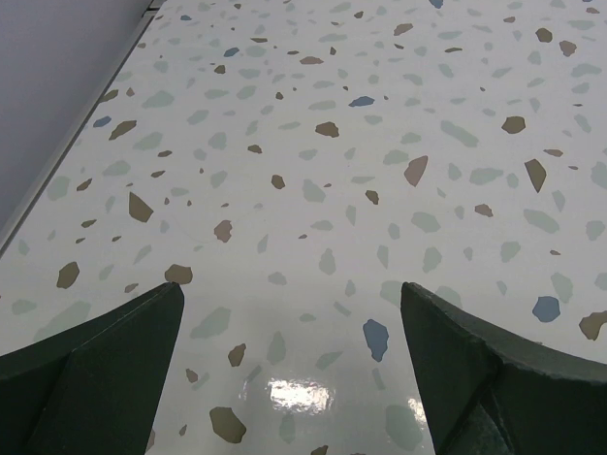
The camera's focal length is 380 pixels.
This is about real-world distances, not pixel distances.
Going straight from the spot at pixel <164, 357> to the spot at pixel <157, 119> covers 24.1cm.
With the spot at pixel <164, 357> set to zero depth, the spot at pixel <170, 156> sits at 16.0cm.
The distance between the camera and the spot at pixel <86, 216> comes out to 26.9cm.
Relative to the camera, the spot at pixel <412, 408> sits at a depth of 17.4cm.
The photo places the spot at pixel <392, 326> at a depth of 19.6cm.
